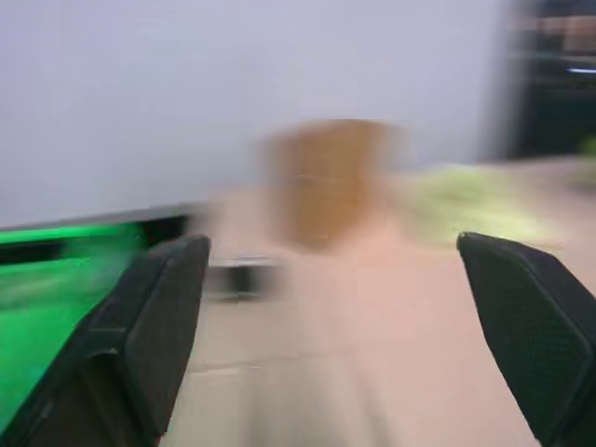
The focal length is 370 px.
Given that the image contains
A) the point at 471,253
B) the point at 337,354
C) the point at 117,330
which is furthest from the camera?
the point at 337,354

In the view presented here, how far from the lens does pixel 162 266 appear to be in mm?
71

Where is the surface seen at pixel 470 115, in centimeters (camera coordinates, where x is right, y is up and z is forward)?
(38.8, 24.6, 82.1)

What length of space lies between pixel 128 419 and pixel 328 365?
254 mm

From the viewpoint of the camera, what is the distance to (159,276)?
0.069m

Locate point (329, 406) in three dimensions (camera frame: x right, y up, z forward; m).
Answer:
(0.022, -0.133, 0.267)

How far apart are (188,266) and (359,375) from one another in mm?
241

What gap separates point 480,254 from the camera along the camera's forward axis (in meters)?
0.091

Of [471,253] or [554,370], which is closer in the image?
[554,370]

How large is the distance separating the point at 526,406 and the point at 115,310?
7.9 centimetres

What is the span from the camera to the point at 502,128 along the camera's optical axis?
84.5 cm

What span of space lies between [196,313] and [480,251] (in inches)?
2.80

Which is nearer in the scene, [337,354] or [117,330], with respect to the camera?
[117,330]

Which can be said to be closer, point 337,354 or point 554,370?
point 554,370

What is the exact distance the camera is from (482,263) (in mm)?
89

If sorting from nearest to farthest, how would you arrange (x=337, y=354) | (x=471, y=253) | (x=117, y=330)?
(x=117, y=330) → (x=471, y=253) → (x=337, y=354)

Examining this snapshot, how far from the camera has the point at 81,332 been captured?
0.058 meters

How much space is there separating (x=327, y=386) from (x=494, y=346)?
223mm

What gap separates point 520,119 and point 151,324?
3.241ft

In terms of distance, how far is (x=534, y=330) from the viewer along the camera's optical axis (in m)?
0.068

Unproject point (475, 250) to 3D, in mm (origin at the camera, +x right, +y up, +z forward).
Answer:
(46, -7, 94)

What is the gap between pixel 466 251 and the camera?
9.9 cm

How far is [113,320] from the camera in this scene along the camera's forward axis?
0.196 ft
